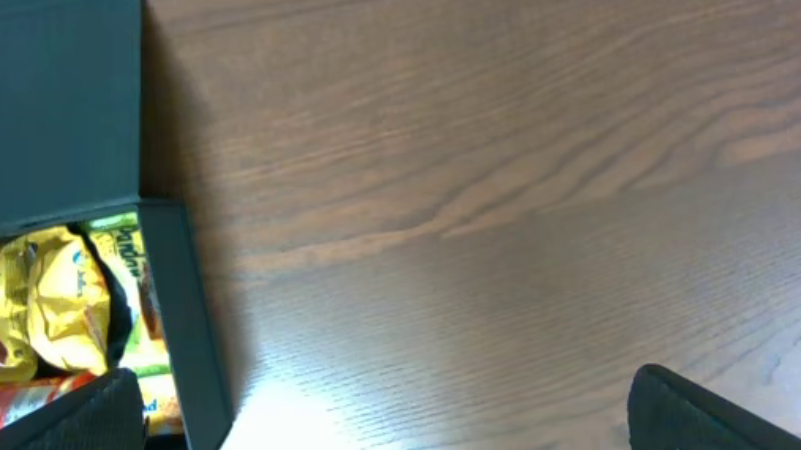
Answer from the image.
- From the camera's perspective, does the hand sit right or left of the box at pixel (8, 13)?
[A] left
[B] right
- [B] right
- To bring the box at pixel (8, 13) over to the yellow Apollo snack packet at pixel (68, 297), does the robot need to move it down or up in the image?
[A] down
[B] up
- [A] down
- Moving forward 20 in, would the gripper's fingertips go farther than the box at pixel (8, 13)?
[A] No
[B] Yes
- [B] Yes
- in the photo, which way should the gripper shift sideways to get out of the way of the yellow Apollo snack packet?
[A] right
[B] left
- [A] right
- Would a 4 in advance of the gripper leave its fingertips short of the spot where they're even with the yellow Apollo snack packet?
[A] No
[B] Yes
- [B] Yes
